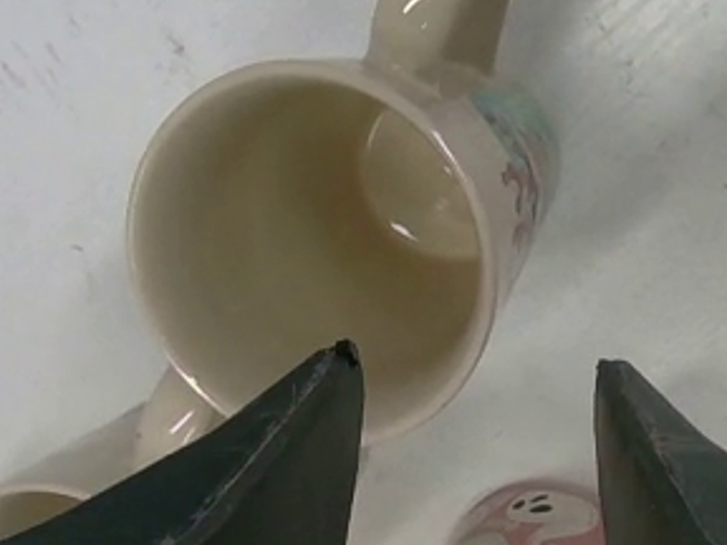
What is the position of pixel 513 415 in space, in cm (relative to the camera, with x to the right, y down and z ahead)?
(5.7, 5.4, 37.4)

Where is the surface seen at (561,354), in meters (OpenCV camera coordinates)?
(0.073, 0.030, 0.361)

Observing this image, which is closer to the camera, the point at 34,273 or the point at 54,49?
the point at 54,49

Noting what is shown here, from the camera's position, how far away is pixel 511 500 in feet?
1.207

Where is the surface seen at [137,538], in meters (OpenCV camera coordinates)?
(-0.018, 0.022, 0.084)

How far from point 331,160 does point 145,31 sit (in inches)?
4.06

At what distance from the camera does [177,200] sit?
25.0cm

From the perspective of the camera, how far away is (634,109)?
32.8 centimetres

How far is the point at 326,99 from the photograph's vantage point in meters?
0.294

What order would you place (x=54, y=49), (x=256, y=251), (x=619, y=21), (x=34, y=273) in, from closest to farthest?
1. (x=256, y=251)
2. (x=619, y=21)
3. (x=54, y=49)
4. (x=34, y=273)

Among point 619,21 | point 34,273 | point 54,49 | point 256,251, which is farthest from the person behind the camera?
point 34,273

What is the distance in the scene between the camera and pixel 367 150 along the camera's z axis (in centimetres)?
35.4

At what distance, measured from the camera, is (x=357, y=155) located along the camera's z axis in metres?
0.353

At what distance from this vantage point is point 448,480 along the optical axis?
1.283 feet

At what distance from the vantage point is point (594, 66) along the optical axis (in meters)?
0.329

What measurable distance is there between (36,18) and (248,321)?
19.6 centimetres

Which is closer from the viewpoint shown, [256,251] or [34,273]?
[256,251]

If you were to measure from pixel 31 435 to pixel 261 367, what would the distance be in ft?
0.760

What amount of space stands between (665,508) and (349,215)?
0.864ft

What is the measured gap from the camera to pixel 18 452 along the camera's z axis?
461mm

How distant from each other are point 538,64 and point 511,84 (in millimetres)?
18

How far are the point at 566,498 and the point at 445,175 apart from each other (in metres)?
0.128
